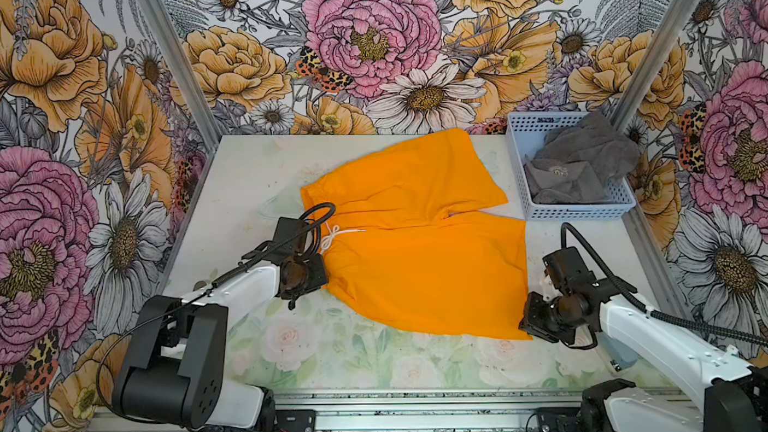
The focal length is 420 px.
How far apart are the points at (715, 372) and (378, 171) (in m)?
0.82
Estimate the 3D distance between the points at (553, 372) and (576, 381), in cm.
4.4
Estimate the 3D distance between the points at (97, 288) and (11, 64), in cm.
41.7
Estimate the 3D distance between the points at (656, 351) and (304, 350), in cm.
62.9
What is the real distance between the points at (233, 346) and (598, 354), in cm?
74.5
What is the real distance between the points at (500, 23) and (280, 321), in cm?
85.0
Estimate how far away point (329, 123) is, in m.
1.24
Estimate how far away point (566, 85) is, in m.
1.14
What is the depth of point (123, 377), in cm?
44.1
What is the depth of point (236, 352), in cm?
85.0
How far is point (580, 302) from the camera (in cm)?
63.4
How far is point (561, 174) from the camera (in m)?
1.06
